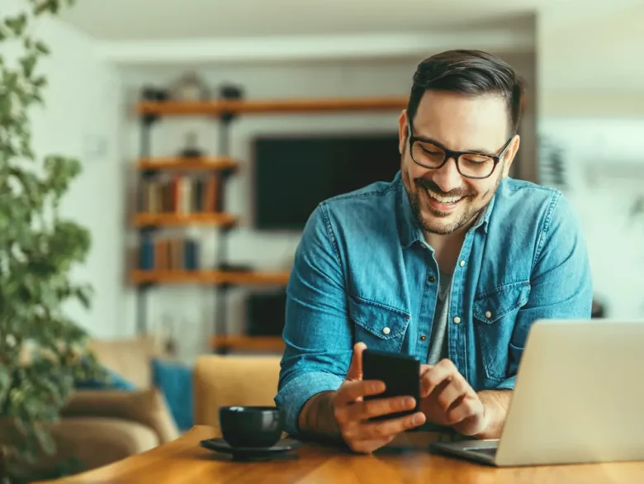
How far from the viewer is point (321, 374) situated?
57.0 inches

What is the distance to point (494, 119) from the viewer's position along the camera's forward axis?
153 centimetres

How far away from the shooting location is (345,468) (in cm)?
108

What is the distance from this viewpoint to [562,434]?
1097mm

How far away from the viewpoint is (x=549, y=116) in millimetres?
5461

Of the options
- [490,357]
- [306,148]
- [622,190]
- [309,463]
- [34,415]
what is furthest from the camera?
[306,148]

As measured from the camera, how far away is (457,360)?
5.16 feet

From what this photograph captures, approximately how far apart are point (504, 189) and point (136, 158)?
5.33m

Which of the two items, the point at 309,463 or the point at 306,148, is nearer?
the point at 309,463

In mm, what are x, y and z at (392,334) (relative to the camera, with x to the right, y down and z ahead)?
(117, 152, 1557)

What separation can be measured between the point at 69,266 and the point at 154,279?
11.3 ft

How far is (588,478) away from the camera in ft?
3.42

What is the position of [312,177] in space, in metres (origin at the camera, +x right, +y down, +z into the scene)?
(-0.06, -0.43, 6.34)

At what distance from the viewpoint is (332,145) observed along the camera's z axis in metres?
6.32

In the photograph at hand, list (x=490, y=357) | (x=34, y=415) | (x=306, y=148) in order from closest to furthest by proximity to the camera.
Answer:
(x=490, y=357), (x=34, y=415), (x=306, y=148)

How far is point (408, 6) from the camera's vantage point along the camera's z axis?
5.37 m

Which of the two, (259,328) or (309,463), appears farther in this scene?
(259,328)

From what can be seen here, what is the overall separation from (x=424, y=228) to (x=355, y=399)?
458mm

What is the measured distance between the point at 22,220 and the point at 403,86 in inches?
152

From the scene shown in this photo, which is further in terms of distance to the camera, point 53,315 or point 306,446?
point 53,315

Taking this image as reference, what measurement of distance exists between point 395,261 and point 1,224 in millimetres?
1715

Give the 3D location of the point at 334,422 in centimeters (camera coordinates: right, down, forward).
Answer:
(2, 24, 124)

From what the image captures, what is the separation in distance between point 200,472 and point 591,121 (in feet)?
15.8
